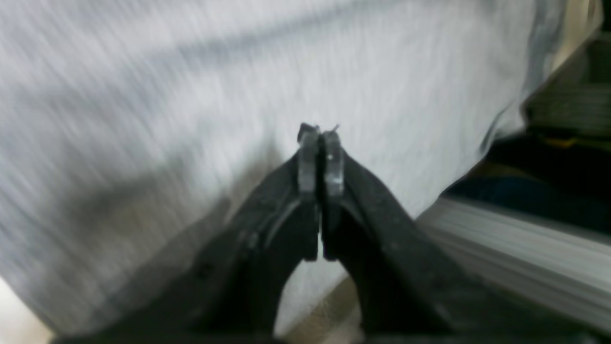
Can you tell how far point column 472, row 134 is from the camera in m? Answer in a sentence.

Looking through the camera, point column 472, row 134 is about 0.315 m away.

what is distance of point column 105, row 73 to the camera
Use m. Answer in a sentence.

In this image, the depth of point column 105, row 73 is roughly 0.133 m.

Please tell me the depth of point column 445, row 163 as seen from the camera. Use m. Answer in a sentence.

The z-distance from the camera to point column 445, row 163 is 0.302 m.

depth of point column 265, row 38
Use m. Answer in a sentence.

In this image, the depth of point column 265, row 38 is roughly 0.166 m.

Does the camera see point column 389, row 103 at a greater distance than point column 43, row 242? True or false?

True.

Point column 187, row 127 — depth in m? Answer in a sentence.

Along the camera's viewing axis, point column 187, row 127 is 0.157 m out.

